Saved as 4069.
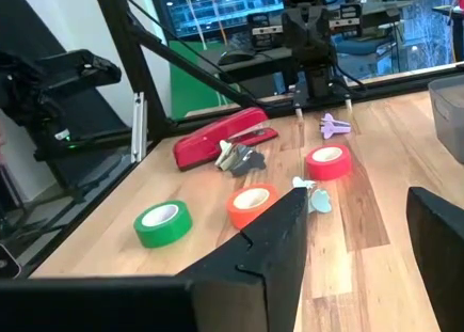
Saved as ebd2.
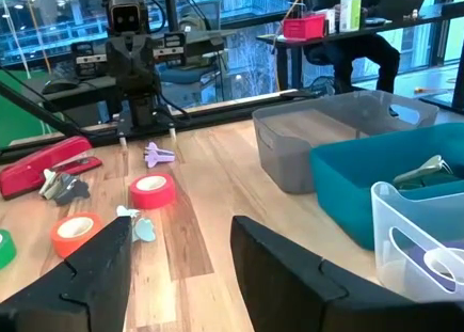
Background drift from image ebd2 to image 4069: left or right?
right

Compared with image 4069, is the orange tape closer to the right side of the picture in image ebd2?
no

